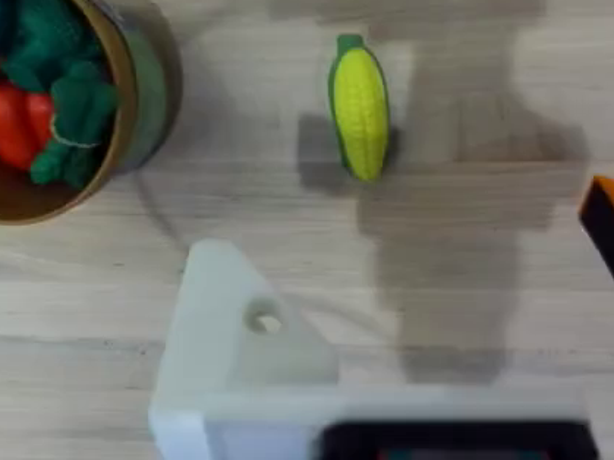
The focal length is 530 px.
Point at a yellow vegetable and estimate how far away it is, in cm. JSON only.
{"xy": [359, 107], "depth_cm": 32.9}
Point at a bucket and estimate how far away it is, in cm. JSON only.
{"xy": [145, 79], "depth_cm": 31.6}
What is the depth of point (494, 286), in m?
0.37
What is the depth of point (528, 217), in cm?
36.6
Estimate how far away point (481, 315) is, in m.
0.38
